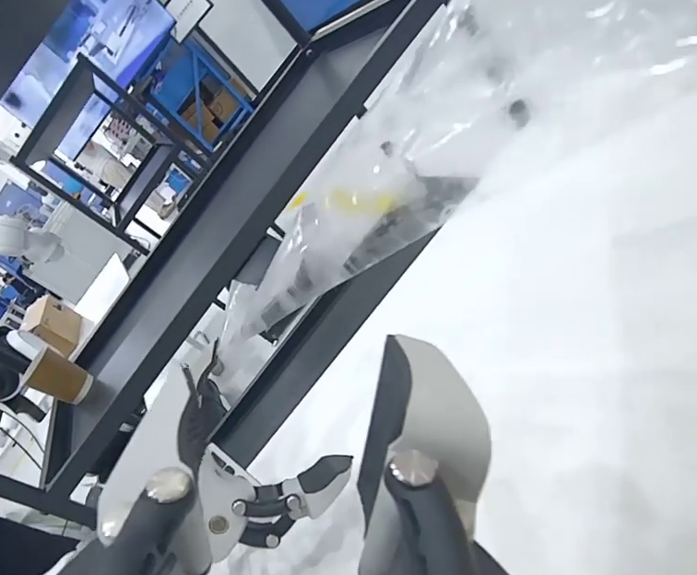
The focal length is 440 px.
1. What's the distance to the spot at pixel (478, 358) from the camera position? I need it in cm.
33.6 cm
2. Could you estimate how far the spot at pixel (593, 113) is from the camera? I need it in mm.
413 mm
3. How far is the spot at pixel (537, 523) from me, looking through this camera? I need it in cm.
24.1 cm
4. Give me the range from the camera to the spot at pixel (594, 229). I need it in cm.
34.0 cm
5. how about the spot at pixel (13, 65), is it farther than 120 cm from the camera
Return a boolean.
false
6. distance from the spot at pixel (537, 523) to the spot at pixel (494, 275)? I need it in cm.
19.5 cm
